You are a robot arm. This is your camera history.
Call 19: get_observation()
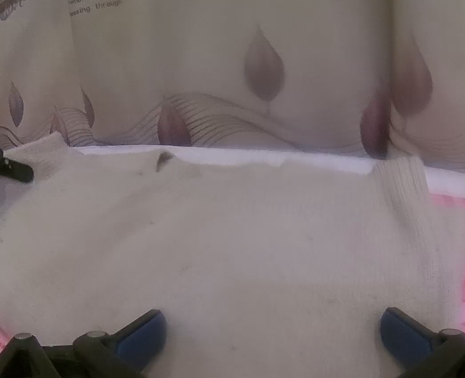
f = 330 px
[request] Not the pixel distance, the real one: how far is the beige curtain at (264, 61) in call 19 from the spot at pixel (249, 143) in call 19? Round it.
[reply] roughly 11 cm
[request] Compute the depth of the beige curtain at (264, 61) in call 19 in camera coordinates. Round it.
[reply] roughly 39 cm
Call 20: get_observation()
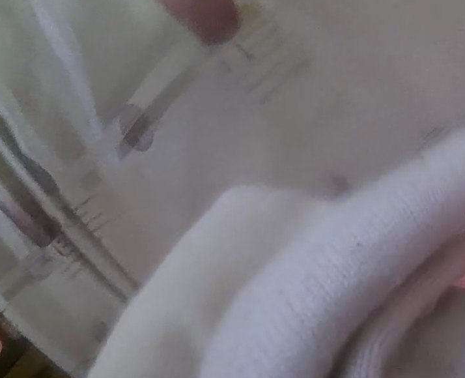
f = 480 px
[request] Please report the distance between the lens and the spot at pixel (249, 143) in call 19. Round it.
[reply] roughly 44 cm
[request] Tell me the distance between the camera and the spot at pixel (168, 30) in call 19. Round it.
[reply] roughly 41 cm
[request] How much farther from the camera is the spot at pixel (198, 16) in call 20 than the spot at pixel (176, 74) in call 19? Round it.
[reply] 9 cm
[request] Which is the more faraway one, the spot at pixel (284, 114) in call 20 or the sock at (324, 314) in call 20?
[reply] the spot at pixel (284, 114) in call 20
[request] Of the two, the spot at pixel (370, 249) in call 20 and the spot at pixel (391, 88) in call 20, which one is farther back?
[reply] the spot at pixel (391, 88) in call 20
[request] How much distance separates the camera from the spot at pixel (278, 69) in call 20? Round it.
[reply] roughly 54 cm
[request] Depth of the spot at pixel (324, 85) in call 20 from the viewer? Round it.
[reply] roughly 56 cm
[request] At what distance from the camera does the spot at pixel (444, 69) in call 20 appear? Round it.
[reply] roughly 49 cm
